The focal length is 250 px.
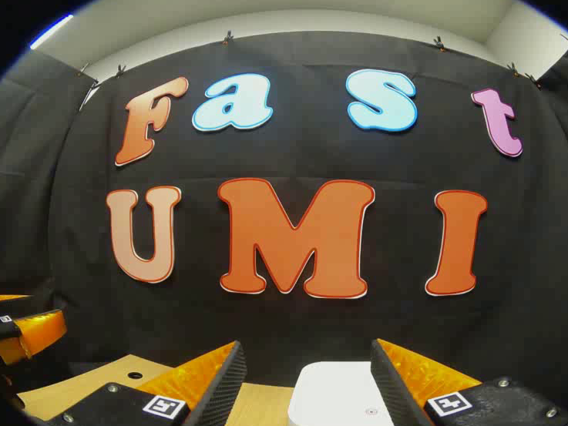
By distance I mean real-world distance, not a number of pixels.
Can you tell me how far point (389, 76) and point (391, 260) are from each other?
0.560 meters

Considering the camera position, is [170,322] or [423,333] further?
[170,322]

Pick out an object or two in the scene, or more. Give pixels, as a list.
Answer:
- white garbage bin (341, 418)

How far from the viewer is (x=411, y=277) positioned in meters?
0.502

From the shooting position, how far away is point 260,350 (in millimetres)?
561

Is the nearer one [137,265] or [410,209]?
[410,209]

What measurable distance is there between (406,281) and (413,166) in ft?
1.011

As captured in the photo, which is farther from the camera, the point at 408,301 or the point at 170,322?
the point at 170,322

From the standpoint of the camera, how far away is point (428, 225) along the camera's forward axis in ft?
1.627

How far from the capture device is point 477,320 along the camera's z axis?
1.538 ft

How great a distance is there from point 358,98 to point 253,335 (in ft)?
2.416

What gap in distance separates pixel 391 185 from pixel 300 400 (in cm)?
50.0

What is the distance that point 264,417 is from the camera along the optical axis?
410 millimetres

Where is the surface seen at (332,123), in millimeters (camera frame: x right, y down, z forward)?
(109, -242, 540)

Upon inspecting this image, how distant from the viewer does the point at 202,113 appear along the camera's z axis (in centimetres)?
59.0

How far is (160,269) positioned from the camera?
1.927 ft

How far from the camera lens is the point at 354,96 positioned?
1.781ft

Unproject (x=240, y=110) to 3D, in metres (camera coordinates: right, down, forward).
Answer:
(-0.113, -0.299, 0.576)
